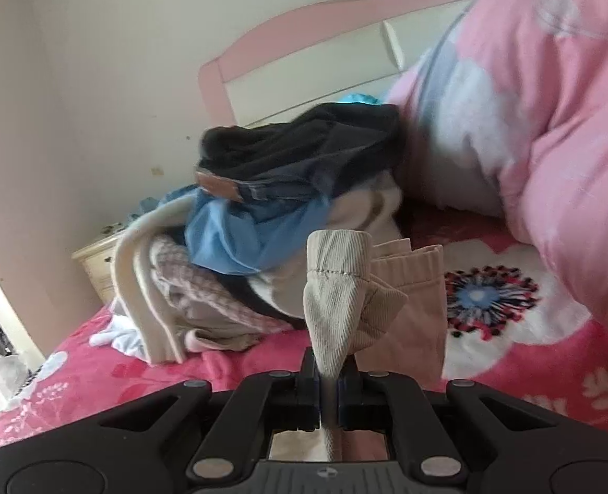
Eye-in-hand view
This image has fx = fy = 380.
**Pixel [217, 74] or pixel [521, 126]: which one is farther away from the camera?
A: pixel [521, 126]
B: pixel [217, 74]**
B: pixel [217, 74]

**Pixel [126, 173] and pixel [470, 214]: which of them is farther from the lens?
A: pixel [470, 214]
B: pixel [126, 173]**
B: pixel [126, 173]

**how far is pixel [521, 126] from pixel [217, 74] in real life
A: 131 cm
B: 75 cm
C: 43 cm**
A: 131 cm

